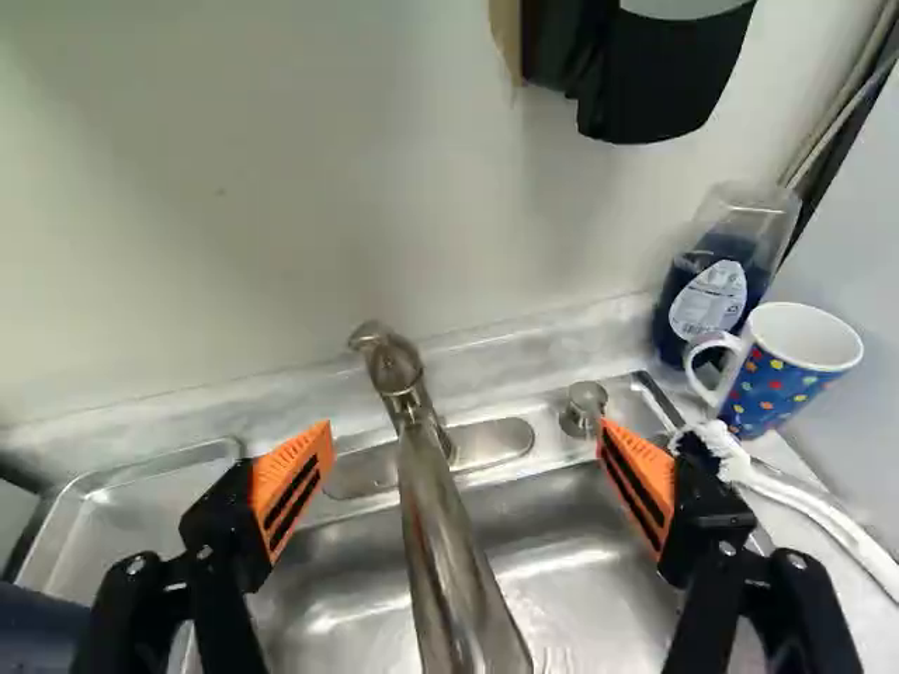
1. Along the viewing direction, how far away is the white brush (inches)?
12
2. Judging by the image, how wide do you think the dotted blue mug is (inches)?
4
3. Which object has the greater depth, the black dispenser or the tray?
tray
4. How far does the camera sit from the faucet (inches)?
7
